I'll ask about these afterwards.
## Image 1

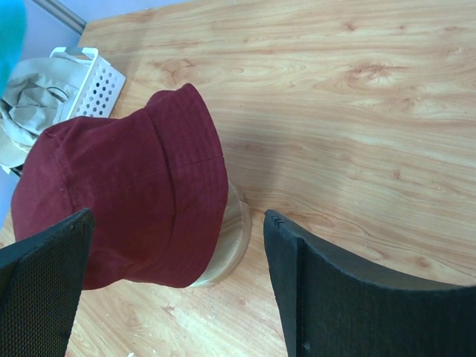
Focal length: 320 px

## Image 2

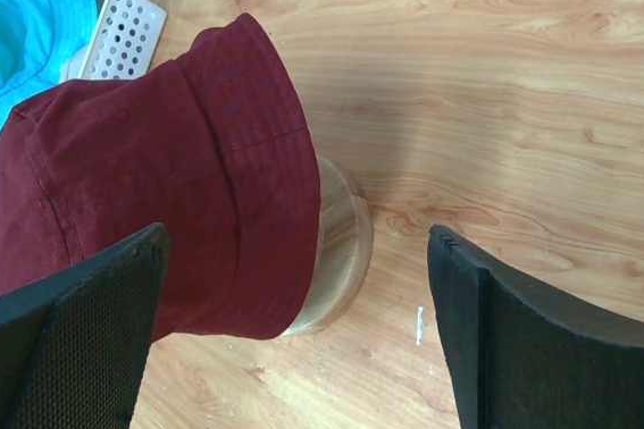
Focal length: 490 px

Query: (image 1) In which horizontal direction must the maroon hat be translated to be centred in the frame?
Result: right
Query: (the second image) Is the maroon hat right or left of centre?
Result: left
